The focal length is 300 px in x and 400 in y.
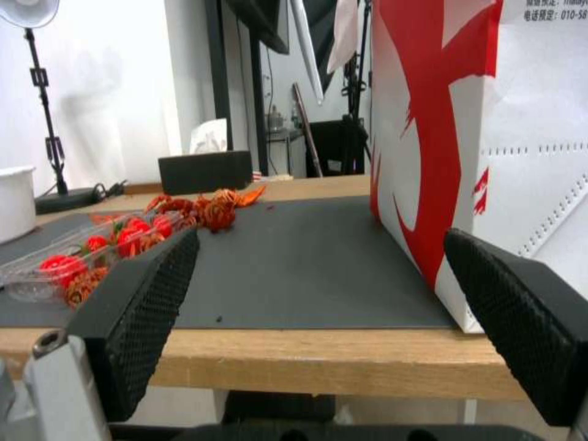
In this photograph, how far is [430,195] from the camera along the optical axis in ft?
0.786

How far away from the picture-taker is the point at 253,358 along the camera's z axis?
0.701ft

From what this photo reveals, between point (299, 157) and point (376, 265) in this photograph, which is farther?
point (299, 157)

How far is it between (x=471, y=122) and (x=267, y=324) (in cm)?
18.4

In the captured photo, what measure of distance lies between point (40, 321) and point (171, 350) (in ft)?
0.547

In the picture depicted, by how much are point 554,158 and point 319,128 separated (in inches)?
101.70

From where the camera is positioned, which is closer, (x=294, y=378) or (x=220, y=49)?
(x=294, y=378)

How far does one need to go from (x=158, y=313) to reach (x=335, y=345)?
0.153 m

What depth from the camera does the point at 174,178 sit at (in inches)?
31.02

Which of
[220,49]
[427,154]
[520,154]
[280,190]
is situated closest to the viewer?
[520,154]

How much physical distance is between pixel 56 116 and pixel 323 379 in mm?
1075

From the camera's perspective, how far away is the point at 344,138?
87.79 inches

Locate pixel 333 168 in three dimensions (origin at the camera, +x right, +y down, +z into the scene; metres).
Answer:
(0.347, -0.349, 2.720)

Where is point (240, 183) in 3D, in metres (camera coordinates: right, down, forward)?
(-0.145, -0.072, 0.786)

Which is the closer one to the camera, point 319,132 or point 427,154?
point 427,154

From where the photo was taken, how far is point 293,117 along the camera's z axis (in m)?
2.732

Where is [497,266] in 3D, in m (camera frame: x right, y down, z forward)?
(0.061, 0.010, 0.089)

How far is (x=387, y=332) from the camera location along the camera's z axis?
222 mm

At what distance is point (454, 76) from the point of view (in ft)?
0.654

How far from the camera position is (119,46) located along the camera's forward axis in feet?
2.768

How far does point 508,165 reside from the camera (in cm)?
18.4

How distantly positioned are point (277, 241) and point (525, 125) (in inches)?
11.74

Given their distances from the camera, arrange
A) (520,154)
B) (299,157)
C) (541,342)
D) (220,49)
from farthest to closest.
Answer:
(299,157), (220,49), (520,154), (541,342)
